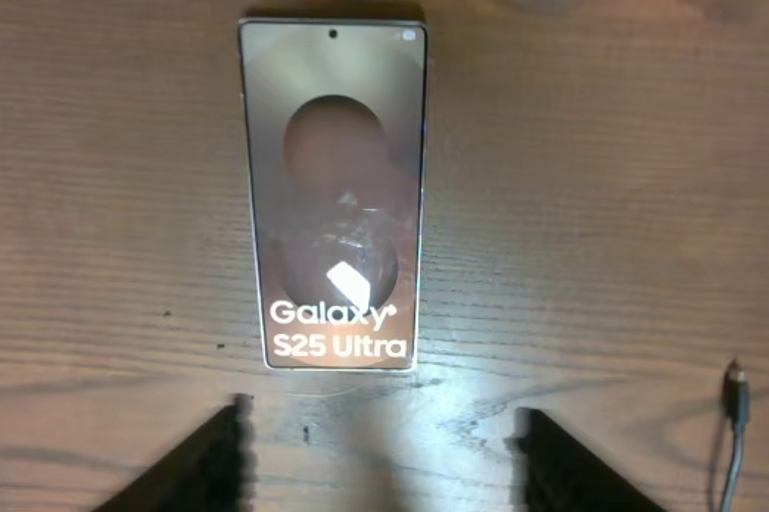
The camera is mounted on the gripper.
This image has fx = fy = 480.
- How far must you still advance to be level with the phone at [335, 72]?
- approx. 5.5 in
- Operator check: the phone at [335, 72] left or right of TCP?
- left
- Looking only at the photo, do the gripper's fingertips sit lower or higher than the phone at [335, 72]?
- lower
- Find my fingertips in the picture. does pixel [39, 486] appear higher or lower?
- lower
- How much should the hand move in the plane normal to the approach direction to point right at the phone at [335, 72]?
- 1.0 in to the left / 2.2 in up
